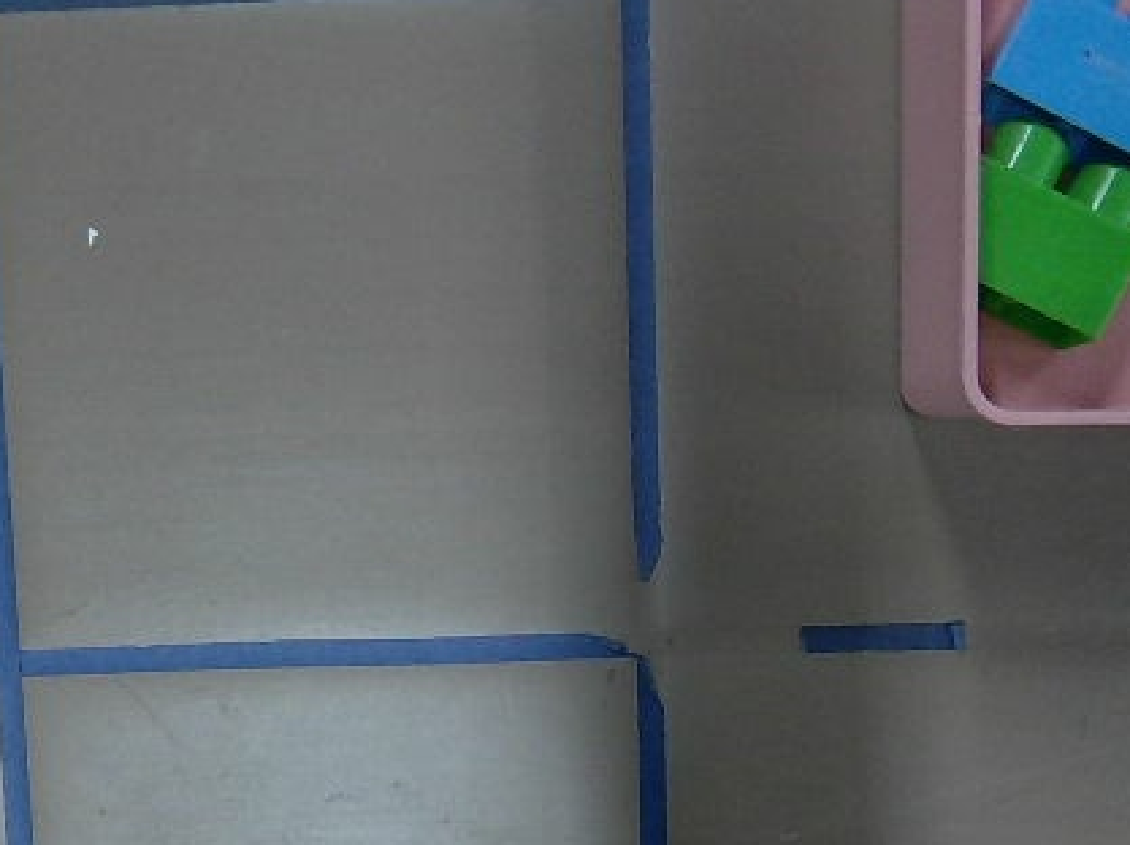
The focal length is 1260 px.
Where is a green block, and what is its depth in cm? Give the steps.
Pixel: (1063, 253)
Endpoints: (1007, 321), (1084, 166)
Apparent span = sqrt((1084 - 1007)^2 + (321 - 166)^2) = 173 px
Real span: about 5.6 cm
Depth = focal length * real span / apparent span = 1260 * 5.6 / 173 = 40.8 cm
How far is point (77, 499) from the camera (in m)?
0.466
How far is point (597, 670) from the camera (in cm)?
46.8
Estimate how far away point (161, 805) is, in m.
0.476
